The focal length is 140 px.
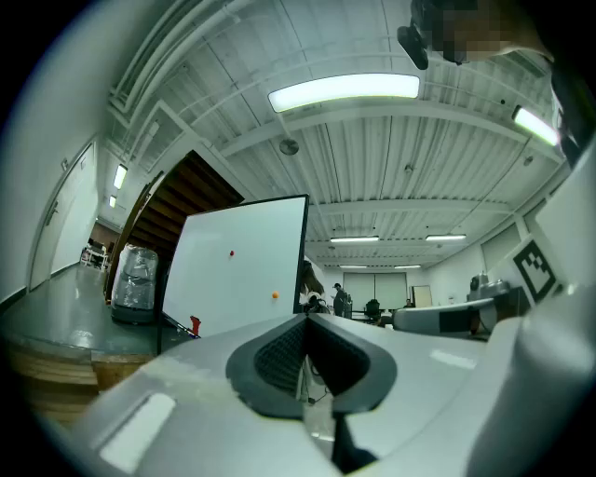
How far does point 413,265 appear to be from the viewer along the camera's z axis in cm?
411.3

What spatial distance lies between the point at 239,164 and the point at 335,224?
8.045 ft

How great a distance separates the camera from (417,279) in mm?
4299

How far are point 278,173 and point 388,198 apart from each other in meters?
2.000

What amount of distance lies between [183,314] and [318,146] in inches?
84.35

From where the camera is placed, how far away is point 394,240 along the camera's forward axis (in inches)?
147.24

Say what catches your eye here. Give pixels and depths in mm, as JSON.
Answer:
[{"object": "whiteboard", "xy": [237, 271], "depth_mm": 706}]

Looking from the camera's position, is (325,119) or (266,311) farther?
(325,119)

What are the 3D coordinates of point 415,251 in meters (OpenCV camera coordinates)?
(3.824, 0.356, 3.879)

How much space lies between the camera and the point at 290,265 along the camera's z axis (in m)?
0.632

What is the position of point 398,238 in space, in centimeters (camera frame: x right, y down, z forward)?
(289.2, -4.0, 366.5)

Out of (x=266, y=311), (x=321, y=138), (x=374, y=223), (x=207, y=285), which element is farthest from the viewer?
(x=374, y=223)

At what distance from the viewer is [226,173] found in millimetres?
1786

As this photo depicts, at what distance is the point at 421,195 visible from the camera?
2.011 metres

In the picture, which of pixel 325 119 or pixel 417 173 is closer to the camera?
pixel 325 119

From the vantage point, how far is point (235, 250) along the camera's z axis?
2.510 feet

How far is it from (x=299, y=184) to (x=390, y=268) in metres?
4.389

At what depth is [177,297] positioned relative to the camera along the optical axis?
79.1cm
